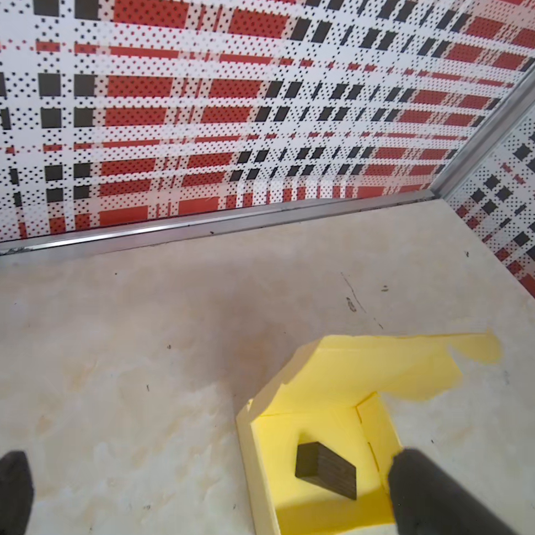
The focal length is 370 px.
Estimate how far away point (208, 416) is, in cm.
37.4
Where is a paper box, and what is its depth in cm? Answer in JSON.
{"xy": [353, 428], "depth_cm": 40.8}
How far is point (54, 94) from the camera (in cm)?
34.8
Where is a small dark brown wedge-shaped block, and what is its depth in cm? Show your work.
Location: (324, 467)
Edge pixels: (297, 455), (355, 479)
Apparent size = √((355 − 297)² + (479 − 455)²) = 63 px
Physical size ≈ 6.5 cm
Distance from the camera = focal length × physical size ÷ apparent size = 370 × 6.5 ÷ 63 = 38.2 cm
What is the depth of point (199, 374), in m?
0.397
